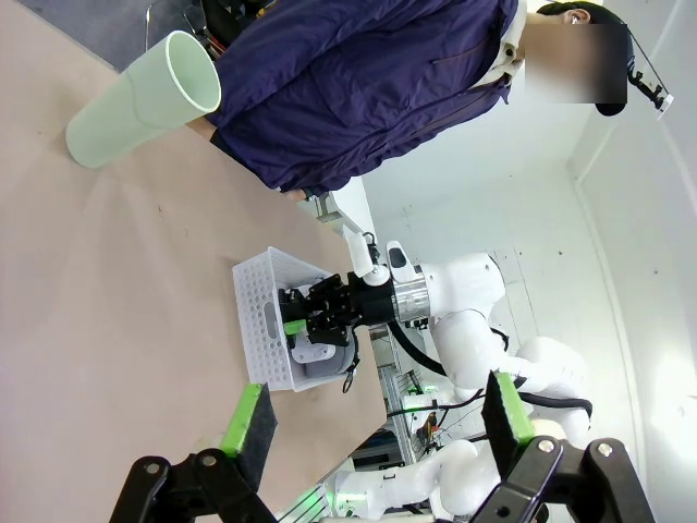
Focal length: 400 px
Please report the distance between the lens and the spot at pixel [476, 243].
About 351.4 centimeters.
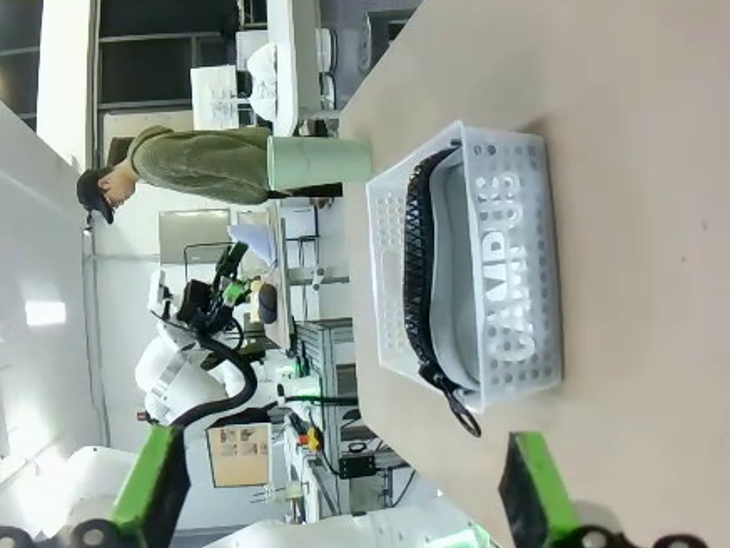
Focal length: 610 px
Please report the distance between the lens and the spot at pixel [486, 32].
About 51.4 centimeters.
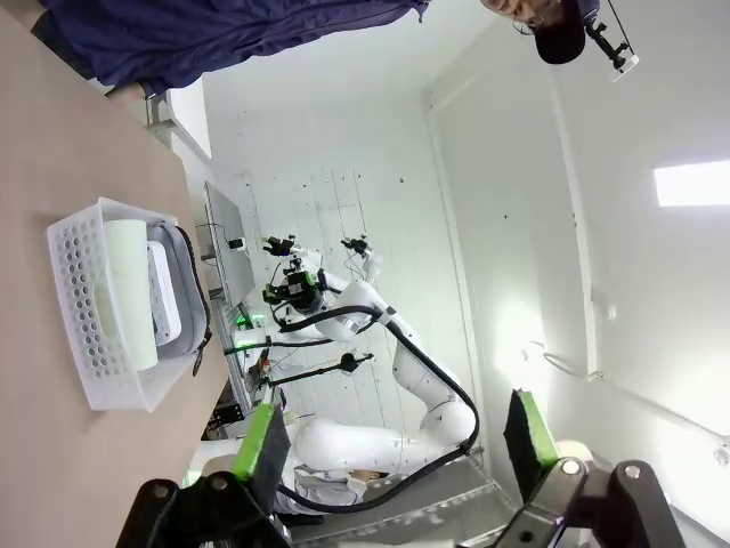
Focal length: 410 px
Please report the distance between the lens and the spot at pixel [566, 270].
About 232.6 centimeters.
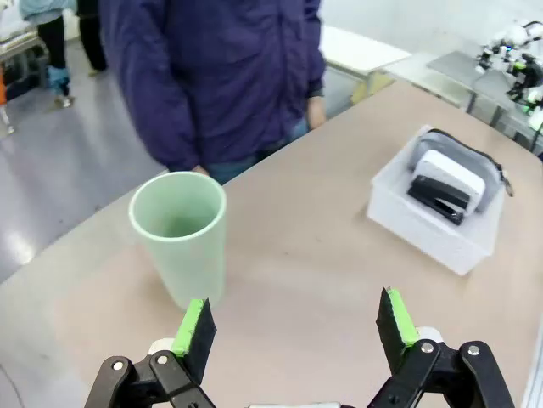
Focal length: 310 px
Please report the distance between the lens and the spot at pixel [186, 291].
About 31.1 centimeters.
